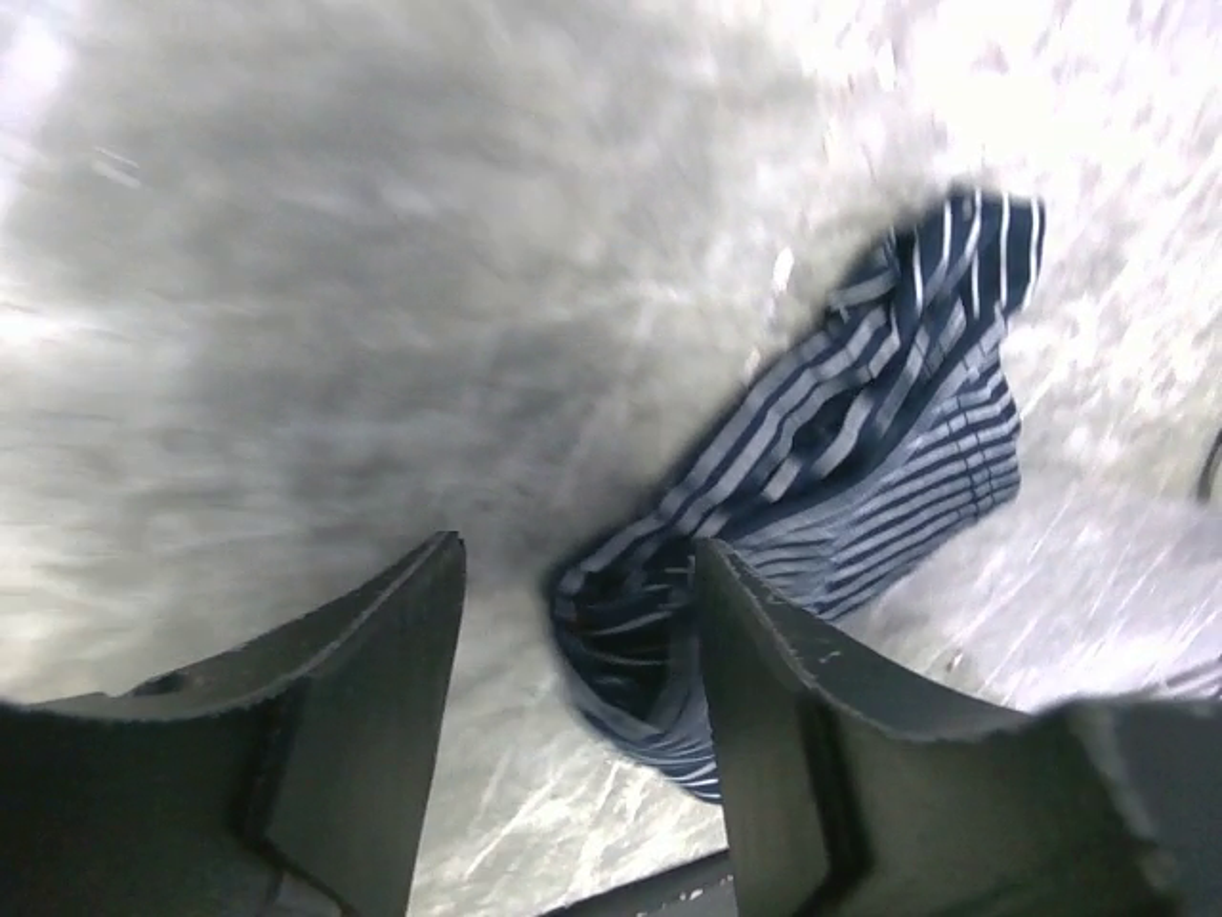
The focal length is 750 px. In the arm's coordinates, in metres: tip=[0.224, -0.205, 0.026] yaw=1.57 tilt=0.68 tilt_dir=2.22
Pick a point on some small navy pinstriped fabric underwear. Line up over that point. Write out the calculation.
Small navy pinstriped fabric underwear: pixel (871, 444)
Where the gripper would land: (538, 512)
Offset right in the picture ≈ 0.091 m
Offset up in the picture ≈ -0.001 m
Picture right, in the arm's axes = (cos(yaw), sin(yaw)) = (cos(1.57), sin(1.57)) = (0.001, 1.000)
Picture up, in the arm's axes = (-sin(yaw), cos(yaw)) = (-1.000, 0.001)
Move = offset right × picture right + offset up × picture up = 0.091 × (0.001, 1.000) + (-0.001) × (-1.000, 0.001) = (0.001, 0.091) m
Target = tip + move = (0.224, -0.205) + (0.001, 0.091) = (0.225, -0.114) m
Length of the move = √(0.001² + 0.091²) = 0.091 m
Lined up before the move (within 0.02 m)? 0.091 ≥ 0.02, so no
